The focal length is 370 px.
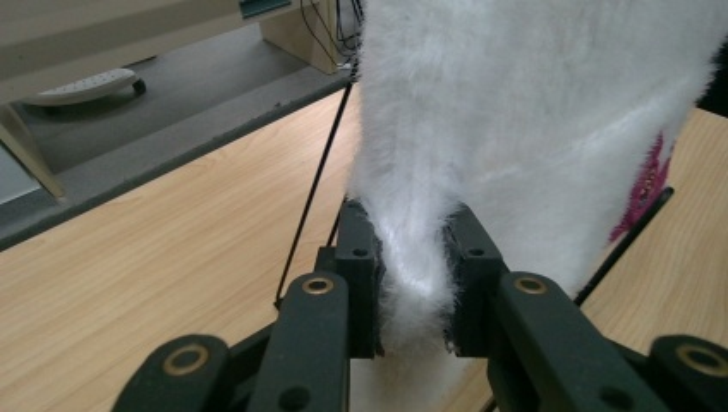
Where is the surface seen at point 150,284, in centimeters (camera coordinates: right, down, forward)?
(-17.7, 6.4, 30.7)

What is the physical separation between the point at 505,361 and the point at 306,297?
3.8cm

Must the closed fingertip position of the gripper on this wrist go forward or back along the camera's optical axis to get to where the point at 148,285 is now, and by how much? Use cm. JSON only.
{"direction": "forward", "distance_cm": 19.2}

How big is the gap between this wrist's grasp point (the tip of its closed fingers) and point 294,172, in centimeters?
30.0

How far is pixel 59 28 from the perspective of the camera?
98.2 cm

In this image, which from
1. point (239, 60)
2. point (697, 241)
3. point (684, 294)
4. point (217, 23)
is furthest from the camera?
point (239, 60)

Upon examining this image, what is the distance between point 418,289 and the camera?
0.282 feet

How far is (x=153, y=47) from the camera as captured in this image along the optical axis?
116.4cm

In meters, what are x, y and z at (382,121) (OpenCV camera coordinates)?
(0.004, -0.020, 0.086)

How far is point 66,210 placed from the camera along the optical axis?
1.15m

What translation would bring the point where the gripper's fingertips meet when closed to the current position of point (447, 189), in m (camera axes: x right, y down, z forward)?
(0.011, -0.012, -0.019)

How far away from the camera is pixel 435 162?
91mm

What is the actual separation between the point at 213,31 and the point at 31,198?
0.78 metres

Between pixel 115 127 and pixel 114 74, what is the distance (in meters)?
0.25

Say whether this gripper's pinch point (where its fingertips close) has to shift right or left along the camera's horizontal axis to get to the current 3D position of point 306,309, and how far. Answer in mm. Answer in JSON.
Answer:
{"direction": "left", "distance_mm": 19}

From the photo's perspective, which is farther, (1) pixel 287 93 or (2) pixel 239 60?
(2) pixel 239 60

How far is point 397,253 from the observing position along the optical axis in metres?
0.09

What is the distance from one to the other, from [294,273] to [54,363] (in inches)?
7.03

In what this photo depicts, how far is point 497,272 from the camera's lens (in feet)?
0.24

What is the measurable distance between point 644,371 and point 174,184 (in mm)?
412

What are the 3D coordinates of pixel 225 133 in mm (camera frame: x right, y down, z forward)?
(-528, -279, 1416)

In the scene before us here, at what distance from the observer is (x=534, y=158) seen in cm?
11.0

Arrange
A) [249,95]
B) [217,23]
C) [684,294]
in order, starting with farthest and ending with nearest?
1. [249,95]
2. [217,23]
3. [684,294]

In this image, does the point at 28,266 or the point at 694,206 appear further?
the point at 694,206

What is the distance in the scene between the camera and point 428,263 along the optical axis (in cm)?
9.0

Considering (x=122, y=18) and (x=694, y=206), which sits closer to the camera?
(x=694, y=206)

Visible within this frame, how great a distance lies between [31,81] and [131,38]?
281mm
